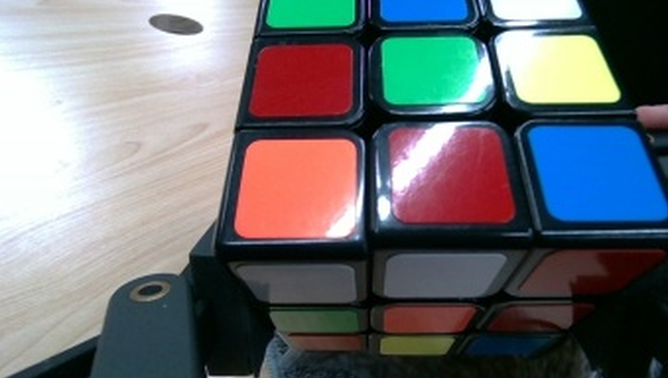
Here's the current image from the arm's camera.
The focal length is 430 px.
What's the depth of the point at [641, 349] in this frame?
2.8 in

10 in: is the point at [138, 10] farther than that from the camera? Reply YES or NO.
YES

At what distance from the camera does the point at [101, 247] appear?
8.4 in

